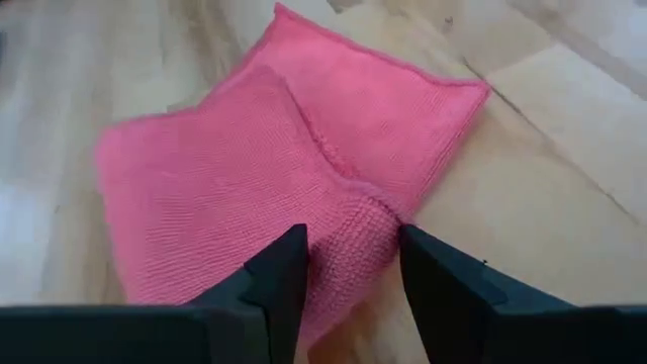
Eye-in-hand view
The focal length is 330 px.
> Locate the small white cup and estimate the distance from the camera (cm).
I don't see the small white cup anywhere in the frame.
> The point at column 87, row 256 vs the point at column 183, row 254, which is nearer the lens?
the point at column 183, row 254
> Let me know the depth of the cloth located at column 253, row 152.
approx. 16.8 centimetres
